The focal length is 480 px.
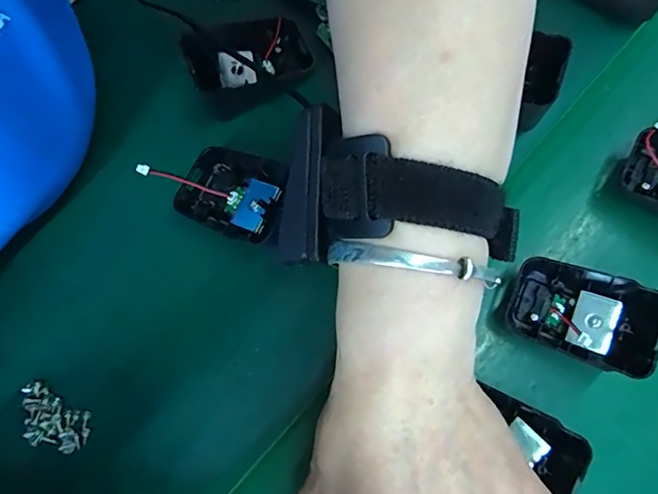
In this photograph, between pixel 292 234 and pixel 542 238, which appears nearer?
pixel 292 234

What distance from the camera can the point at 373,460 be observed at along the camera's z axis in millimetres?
168

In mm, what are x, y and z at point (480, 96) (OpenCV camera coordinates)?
(50, -49, 156)

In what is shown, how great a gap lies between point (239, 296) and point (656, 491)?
0.798ft

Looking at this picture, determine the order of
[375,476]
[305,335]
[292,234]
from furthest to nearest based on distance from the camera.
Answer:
[305,335] → [292,234] → [375,476]

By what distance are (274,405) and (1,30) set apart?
20.9 cm

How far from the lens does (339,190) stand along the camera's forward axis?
0.168m

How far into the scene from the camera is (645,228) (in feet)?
0.881

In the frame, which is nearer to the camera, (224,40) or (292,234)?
(292,234)

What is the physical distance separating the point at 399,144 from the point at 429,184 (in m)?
0.017

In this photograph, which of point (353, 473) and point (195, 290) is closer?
point (353, 473)

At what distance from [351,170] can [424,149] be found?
0.026m

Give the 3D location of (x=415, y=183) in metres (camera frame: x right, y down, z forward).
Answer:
(0.028, -0.021, 0.157)

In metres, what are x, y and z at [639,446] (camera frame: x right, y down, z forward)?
(0.163, 0.104, 0.244)

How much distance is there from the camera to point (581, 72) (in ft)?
0.941

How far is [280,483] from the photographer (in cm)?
25.4

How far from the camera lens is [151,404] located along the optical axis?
0.274m

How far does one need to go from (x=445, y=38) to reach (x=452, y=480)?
0.485 ft

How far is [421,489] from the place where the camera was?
0.164 m

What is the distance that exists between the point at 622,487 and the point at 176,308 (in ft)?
0.854

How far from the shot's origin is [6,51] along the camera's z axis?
210 millimetres

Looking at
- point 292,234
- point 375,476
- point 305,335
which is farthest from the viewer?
point 305,335

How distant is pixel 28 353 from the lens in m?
0.280
